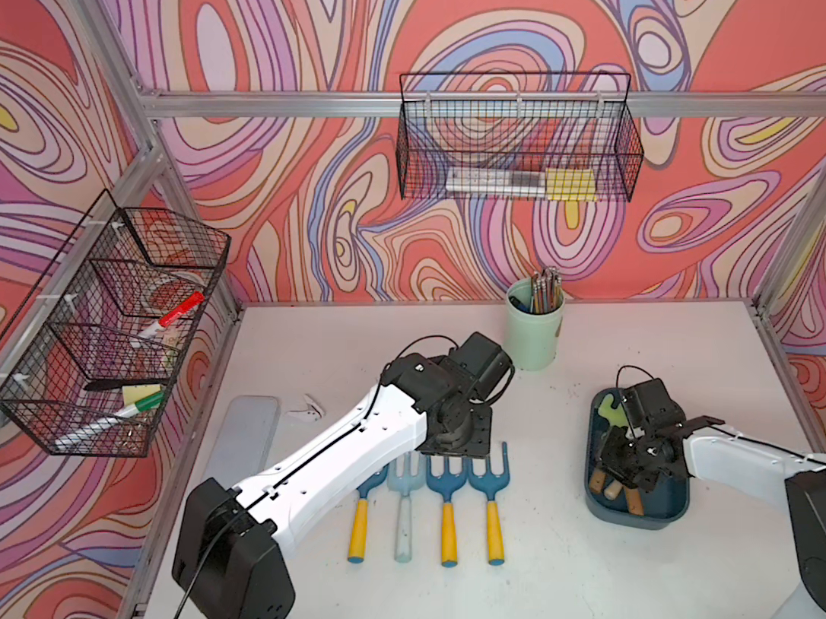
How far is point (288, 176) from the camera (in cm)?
102.9
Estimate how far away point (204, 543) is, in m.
0.452
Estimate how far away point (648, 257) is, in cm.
118.3
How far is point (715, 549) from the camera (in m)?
0.907
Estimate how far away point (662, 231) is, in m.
1.137
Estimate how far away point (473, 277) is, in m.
1.225
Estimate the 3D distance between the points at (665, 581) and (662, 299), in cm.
63.0
